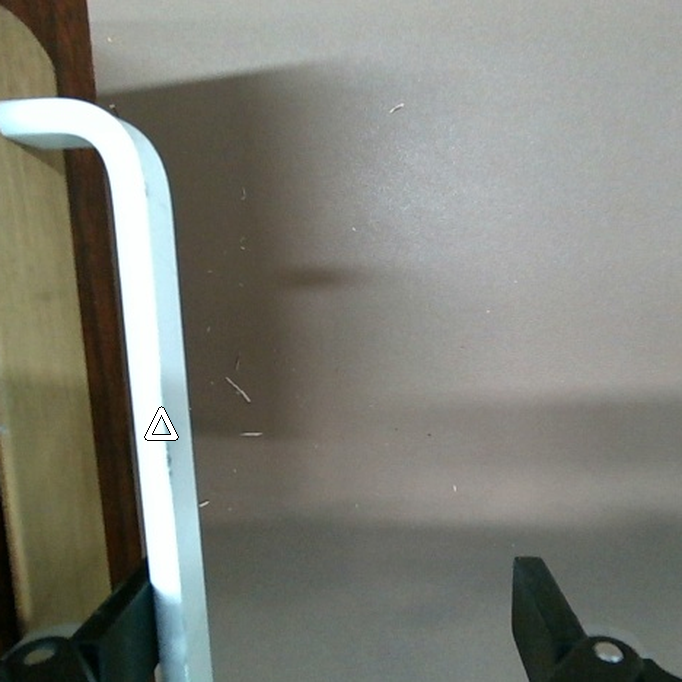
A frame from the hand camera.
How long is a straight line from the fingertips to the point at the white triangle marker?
About 7.4 cm straight-line.
